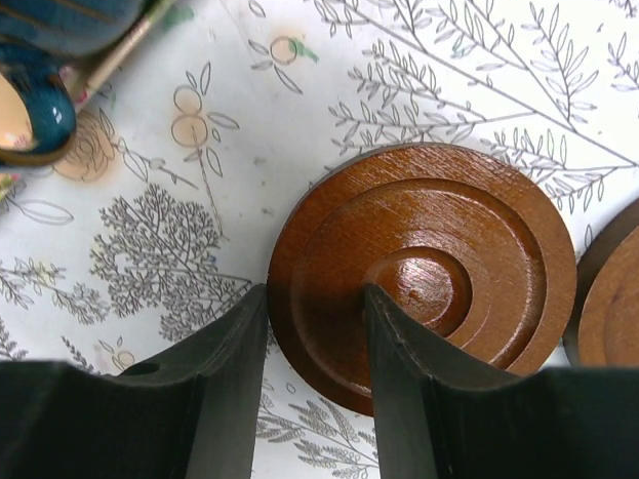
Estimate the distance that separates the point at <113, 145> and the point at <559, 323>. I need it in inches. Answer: 7 in
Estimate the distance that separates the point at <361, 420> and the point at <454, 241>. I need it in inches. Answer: 4 in
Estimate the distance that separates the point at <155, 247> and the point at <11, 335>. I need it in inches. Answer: 3 in
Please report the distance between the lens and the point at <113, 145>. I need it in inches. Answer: 6 in
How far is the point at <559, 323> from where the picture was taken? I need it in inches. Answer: 6 in
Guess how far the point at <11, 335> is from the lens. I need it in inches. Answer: 7 in
